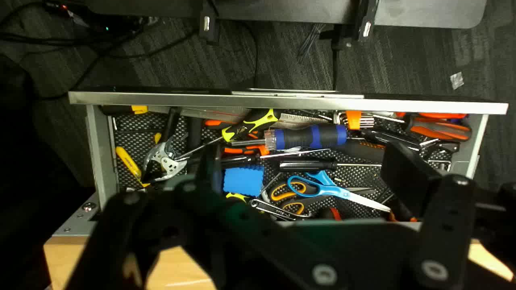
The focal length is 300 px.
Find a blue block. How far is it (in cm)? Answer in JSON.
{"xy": [242, 177], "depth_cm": 53.8}
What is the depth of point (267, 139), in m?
0.507
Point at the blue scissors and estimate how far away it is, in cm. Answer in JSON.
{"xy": [327, 188], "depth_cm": 56.4}
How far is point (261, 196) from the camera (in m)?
0.577
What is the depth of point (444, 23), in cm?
50.1
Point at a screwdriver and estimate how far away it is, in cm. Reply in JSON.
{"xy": [262, 117], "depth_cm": 49.4}
